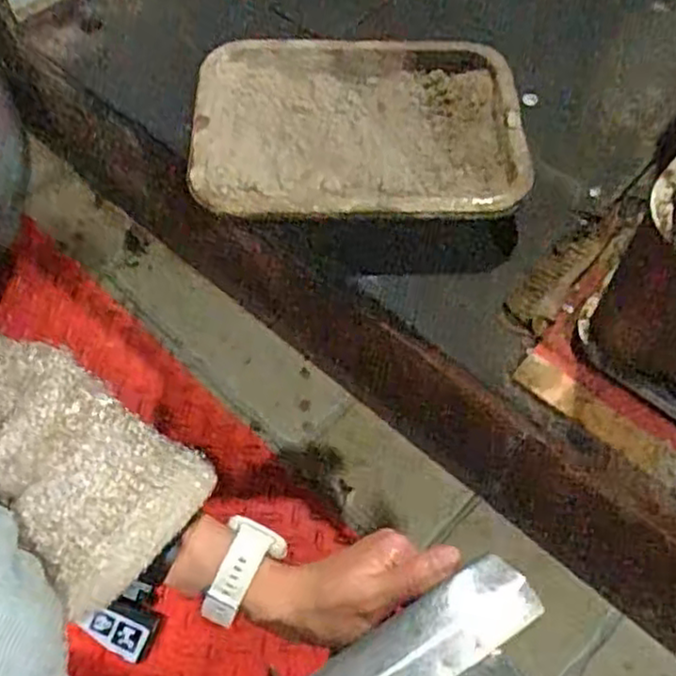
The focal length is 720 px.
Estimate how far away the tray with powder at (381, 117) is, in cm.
58.1
